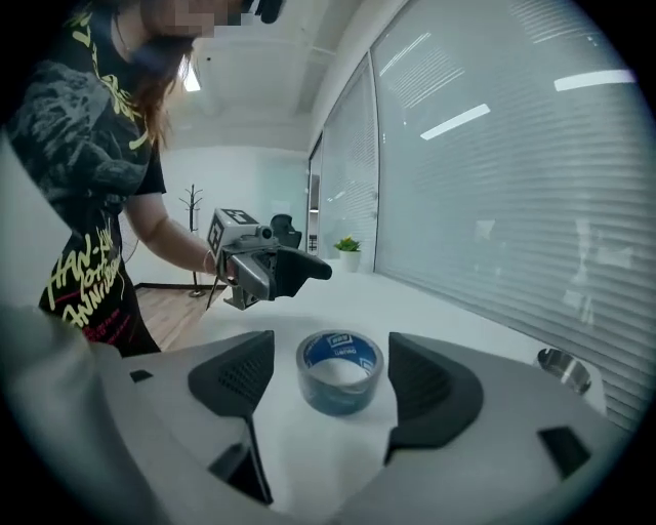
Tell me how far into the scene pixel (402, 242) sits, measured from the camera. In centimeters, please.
57.7
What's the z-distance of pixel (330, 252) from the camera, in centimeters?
136.2
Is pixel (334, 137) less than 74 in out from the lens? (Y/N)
Y.
